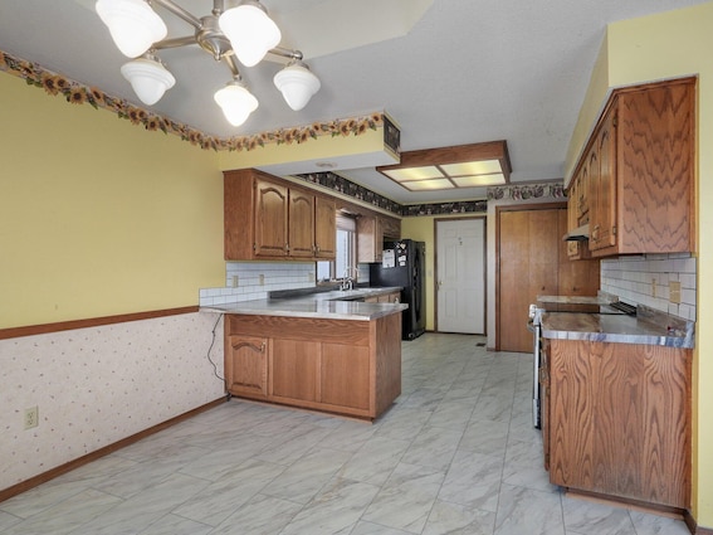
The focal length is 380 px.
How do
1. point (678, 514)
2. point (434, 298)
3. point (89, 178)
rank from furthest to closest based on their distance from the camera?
point (434, 298) → point (89, 178) → point (678, 514)

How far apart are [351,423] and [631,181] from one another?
8.05 feet

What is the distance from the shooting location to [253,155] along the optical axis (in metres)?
3.44

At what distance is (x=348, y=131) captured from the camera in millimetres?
2956

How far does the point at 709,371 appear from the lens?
1.63 meters

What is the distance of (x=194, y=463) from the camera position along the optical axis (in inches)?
96.2

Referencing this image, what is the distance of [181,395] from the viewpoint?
10.4 ft

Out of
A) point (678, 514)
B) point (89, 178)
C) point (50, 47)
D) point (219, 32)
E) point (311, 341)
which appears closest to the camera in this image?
point (219, 32)

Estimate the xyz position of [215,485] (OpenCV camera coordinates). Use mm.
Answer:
(-792, 1230, 2194)

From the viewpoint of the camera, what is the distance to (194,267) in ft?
10.9

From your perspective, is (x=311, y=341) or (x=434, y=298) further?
(x=434, y=298)

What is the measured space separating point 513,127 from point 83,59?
2937mm

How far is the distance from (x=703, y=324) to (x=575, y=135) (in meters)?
1.98

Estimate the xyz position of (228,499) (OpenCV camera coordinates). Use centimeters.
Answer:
(-68, 123, 206)

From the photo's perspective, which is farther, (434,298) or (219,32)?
(434,298)

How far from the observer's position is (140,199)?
9.43 feet

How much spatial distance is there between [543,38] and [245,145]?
8.19ft

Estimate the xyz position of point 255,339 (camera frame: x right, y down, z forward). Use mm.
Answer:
(-883, 633, 3414)

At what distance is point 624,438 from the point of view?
184 cm

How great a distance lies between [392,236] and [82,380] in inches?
191

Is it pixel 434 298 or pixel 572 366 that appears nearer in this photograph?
pixel 572 366

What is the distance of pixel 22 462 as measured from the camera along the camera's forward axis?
7.23 feet

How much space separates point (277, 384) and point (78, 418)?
1.37 m
